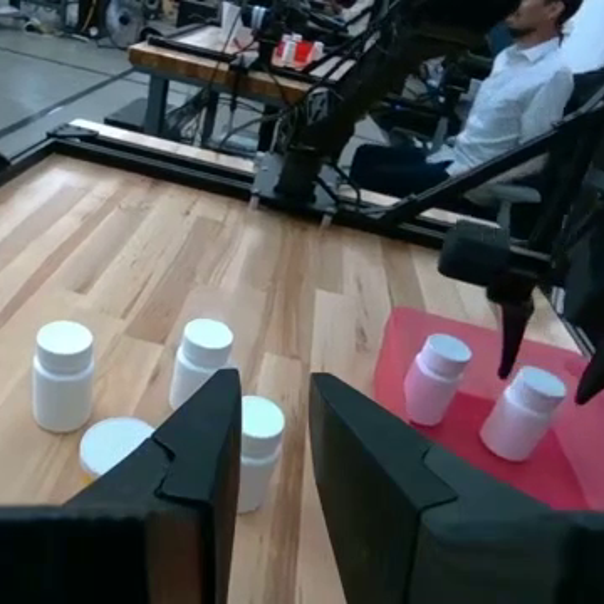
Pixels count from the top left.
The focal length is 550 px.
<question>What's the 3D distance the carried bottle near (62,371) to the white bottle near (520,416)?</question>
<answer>Around 34.4 cm</answer>
